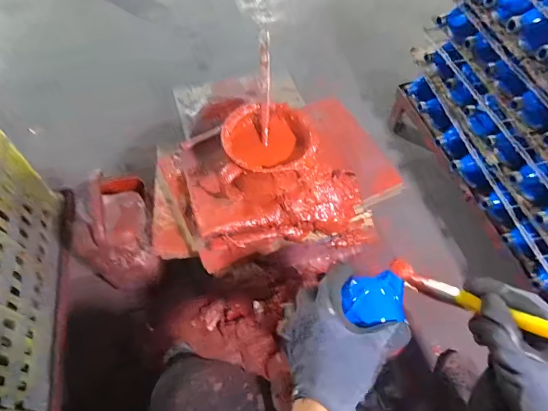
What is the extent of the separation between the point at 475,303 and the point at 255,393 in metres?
0.23

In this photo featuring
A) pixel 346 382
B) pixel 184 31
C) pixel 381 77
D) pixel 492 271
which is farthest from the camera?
pixel 184 31

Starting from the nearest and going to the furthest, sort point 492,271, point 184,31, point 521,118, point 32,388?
point 32,388, point 521,118, point 492,271, point 184,31

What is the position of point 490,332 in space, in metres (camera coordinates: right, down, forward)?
(0.188, 0.111, 0.327)

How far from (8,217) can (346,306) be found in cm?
64.7

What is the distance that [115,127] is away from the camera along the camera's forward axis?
142.5cm

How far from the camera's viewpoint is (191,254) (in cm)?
69.6

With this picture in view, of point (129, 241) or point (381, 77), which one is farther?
point (381, 77)

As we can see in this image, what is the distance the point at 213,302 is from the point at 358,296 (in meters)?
0.57

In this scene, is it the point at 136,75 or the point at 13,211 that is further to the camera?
the point at 136,75

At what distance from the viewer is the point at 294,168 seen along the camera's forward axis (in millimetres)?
572

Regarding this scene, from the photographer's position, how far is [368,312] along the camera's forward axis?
1.312ft

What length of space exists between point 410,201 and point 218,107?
60.3 cm

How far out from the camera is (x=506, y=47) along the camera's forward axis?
0.75m

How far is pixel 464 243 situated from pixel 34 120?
4.648 feet

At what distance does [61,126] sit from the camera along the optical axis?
4.140 feet

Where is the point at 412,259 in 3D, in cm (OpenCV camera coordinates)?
(36.5, 14.1, 98.8)

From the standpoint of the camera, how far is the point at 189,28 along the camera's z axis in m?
1.62

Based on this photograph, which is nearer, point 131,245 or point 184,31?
point 131,245

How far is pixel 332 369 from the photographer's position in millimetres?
339

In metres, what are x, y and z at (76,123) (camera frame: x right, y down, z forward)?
(-0.687, -0.285, 1.305)

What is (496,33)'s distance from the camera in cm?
76.6

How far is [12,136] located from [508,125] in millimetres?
1342
